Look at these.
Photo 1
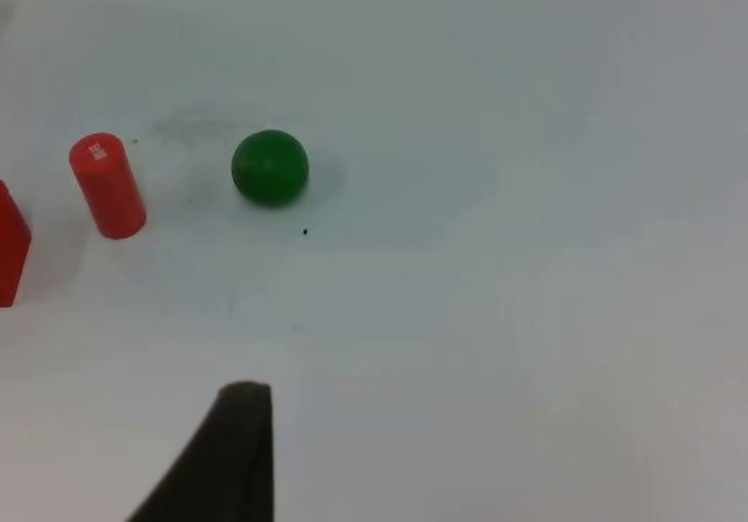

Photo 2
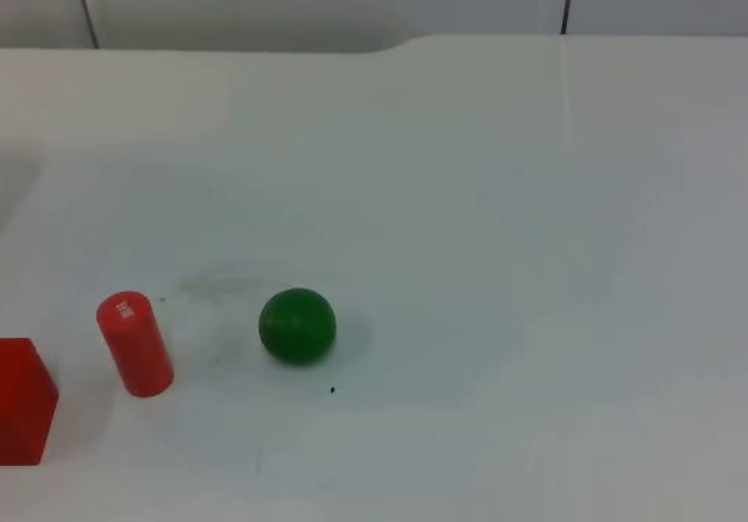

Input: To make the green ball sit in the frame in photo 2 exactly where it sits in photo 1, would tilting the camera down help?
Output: yes
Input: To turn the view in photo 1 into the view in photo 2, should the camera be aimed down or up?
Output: up
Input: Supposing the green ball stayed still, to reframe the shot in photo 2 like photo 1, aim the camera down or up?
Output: down
